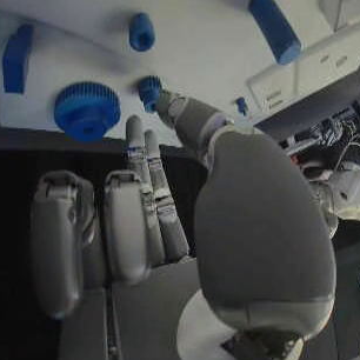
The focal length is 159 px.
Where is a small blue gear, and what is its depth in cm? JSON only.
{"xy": [150, 91], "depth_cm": 12.3}
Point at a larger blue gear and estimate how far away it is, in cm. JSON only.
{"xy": [86, 109], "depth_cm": 10.9}
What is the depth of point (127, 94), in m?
0.135
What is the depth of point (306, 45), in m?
0.128
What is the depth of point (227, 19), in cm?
8.4
